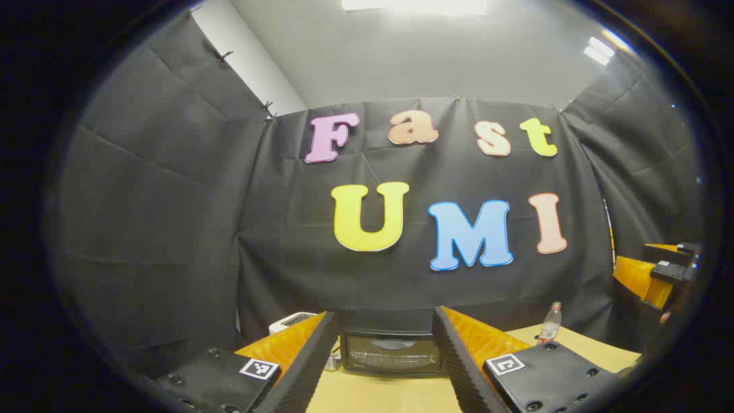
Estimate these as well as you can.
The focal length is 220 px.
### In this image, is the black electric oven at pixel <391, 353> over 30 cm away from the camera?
Yes.

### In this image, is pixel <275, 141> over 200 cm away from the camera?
No.

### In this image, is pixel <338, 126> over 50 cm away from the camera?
Yes.

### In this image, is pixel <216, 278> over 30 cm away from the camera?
Yes.

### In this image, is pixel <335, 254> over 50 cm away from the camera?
Yes.

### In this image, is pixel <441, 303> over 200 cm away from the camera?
No.

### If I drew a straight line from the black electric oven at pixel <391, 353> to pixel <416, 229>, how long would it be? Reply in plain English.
About 57.2 cm apart.

